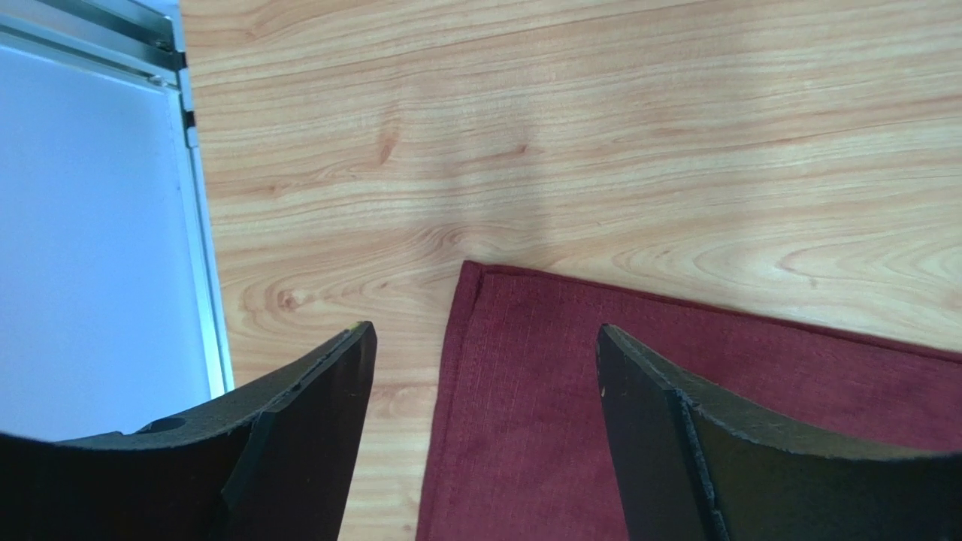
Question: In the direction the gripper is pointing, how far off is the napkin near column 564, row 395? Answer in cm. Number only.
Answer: 1.5

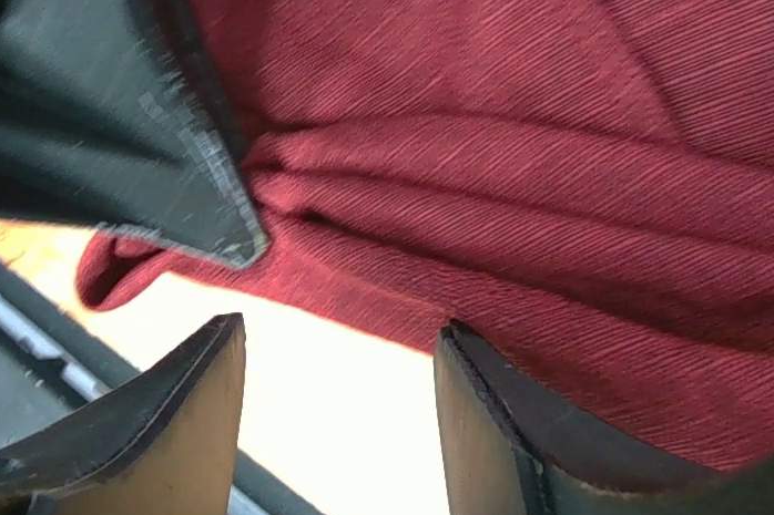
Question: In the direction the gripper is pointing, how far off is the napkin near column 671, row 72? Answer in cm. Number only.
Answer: 2.6

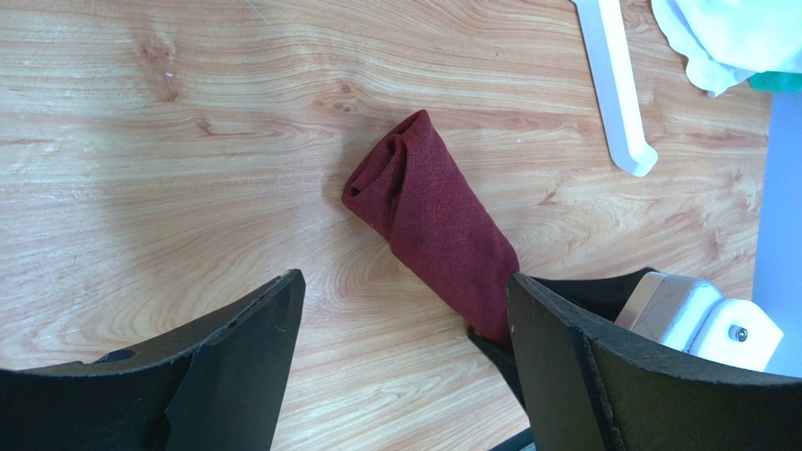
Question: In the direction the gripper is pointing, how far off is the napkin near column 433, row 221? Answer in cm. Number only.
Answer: 7.3

